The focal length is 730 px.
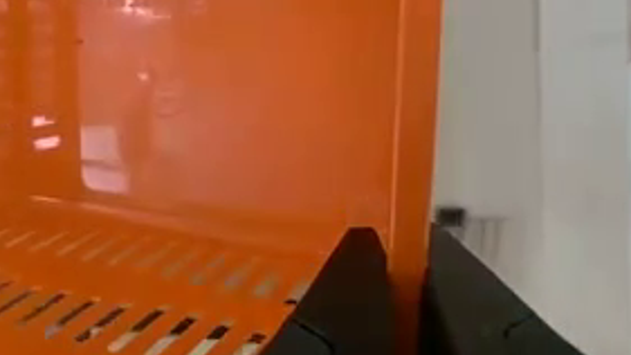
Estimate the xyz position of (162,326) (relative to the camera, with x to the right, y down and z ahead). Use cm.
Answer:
(-3.6, 3.4, 16.9)

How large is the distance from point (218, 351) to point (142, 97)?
94 mm

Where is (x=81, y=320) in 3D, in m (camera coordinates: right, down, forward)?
(-0.055, 0.033, 0.171)

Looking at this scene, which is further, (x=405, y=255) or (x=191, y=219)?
(x=191, y=219)

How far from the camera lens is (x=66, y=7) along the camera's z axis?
22.6 cm

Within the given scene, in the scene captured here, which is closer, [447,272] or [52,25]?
[447,272]

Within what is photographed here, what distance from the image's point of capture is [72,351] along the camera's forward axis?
15.8cm

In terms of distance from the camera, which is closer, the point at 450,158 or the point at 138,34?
the point at 138,34

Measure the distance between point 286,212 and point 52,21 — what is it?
9.9 centimetres

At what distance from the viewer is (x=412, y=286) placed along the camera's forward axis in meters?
0.09

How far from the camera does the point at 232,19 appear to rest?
8.23 inches

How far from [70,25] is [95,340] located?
0.11 m

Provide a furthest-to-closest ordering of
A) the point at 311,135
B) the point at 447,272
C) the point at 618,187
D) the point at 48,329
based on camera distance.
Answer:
the point at 618,187 → the point at 311,135 → the point at 48,329 → the point at 447,272

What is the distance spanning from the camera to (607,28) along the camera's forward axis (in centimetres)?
37.6

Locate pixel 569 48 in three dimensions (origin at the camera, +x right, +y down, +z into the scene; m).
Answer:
(0.134, -0.069, 0.382)

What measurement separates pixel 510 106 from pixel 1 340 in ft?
0.98

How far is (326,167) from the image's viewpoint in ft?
0.67

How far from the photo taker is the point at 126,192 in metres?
0.23

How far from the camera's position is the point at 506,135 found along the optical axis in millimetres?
393

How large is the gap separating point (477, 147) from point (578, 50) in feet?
0.24

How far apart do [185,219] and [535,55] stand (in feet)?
0.79

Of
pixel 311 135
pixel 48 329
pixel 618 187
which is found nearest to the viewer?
pixel 48 329

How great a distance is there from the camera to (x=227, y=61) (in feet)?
0.69
